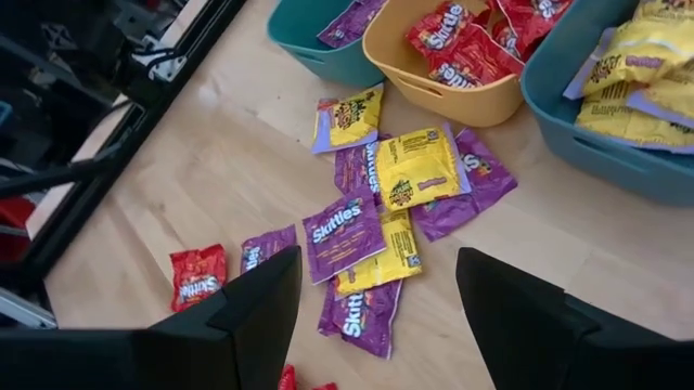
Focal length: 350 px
From the camera's view, which way would the yellow packet @ (420, 171) have to be slid to move it away from the gripper, right or left?
=> right
A curtain is lowered over the photo from its top edge. Which of the yellow packet @ (420, 171) or the purple candy packet @ (358, 315) gets covered first?
=> the yellow packet
Ranked by vertical place in the image, with rank 1 nearest the top edge, which of the yellow packet @ (420, 171) or the purple candy packet @ (358, 315) has the lower-numbered rank?
=> the yellow packet
